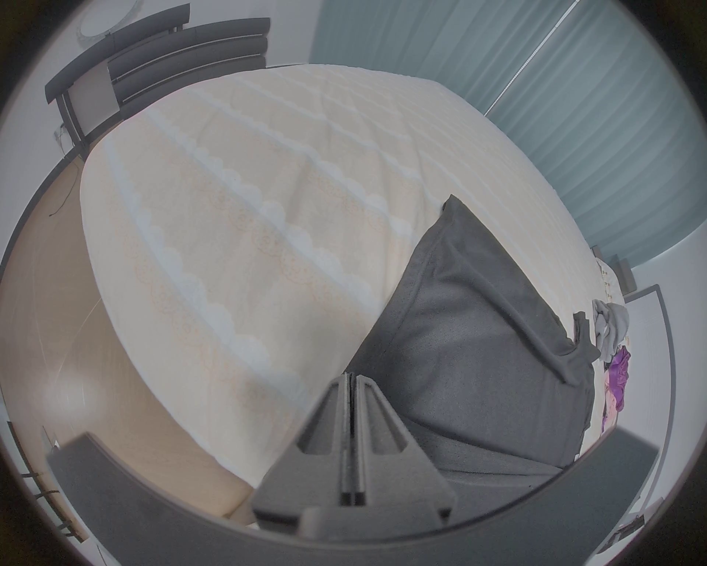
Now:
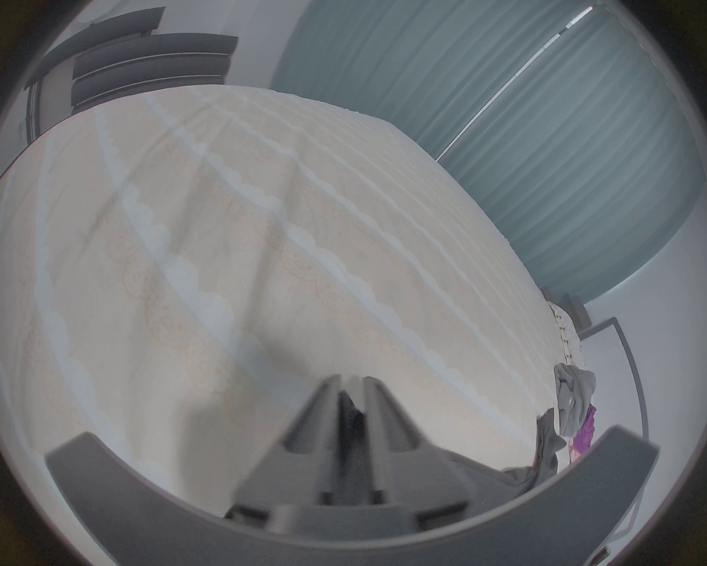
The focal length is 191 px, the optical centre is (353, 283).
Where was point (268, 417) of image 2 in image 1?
[434, 207]
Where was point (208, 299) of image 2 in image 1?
[402, 167]
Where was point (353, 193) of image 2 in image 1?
[437, 138]
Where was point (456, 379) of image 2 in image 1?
[507, 235]
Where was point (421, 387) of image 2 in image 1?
[489, 226]
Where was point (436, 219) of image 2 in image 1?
[487, 159]
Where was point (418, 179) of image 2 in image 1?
[471, 132]
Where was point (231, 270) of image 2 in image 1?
[406, 160]
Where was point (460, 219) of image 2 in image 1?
[506, 163]
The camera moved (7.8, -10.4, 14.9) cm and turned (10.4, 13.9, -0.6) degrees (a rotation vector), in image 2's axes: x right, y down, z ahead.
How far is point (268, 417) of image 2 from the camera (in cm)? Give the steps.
In image 1: (434, 207)
Lens distortion: too large to triangulate
Estimated depth: about 7.0 cm
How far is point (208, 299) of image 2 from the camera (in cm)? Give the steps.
In image 1: (402, 167)
Lens distortion: too large to triangulate
Estimated depth: about 8.0 cm
